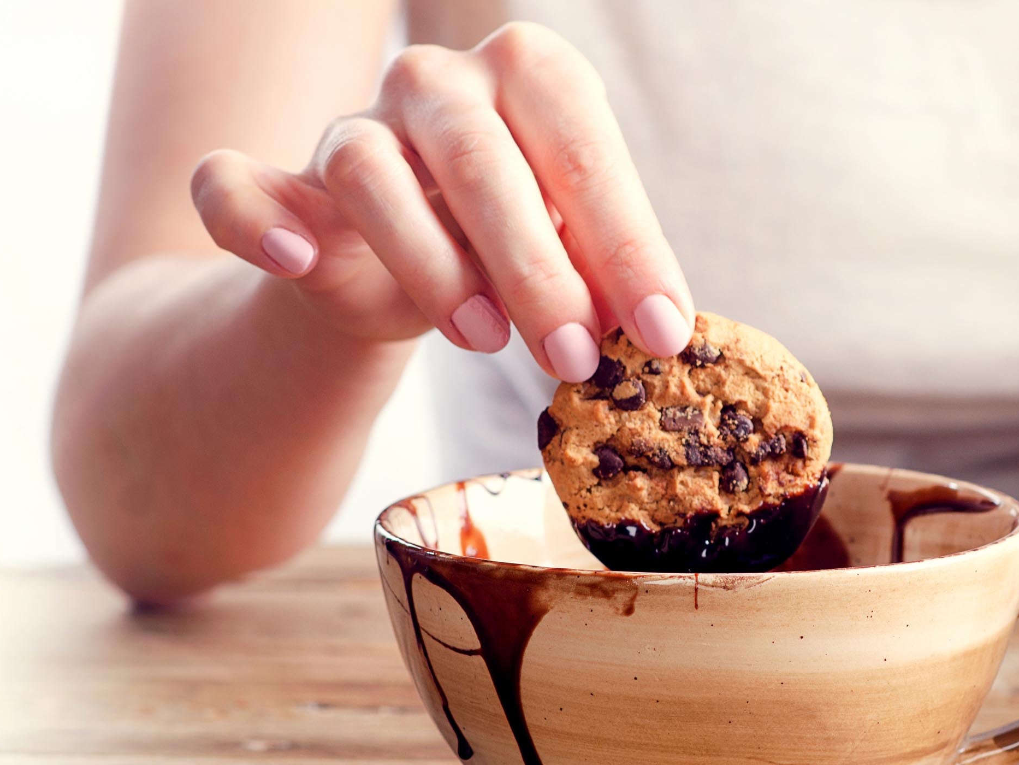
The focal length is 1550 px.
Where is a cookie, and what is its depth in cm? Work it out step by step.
Pixel: (690, 452)
Edge pixels: (546, 467), (831, 439)
Apparent size = √((831 − 546)² + (467 − 439)²) = 286 px
Actual size ≈ 5.9 cm
Depth = focal length × actual size ÷ apparent size = 1550 × 5.9 ÷ 286 = 32.0 cm
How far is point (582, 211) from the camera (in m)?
0.33
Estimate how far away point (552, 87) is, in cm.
33.9
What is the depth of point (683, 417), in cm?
31.5
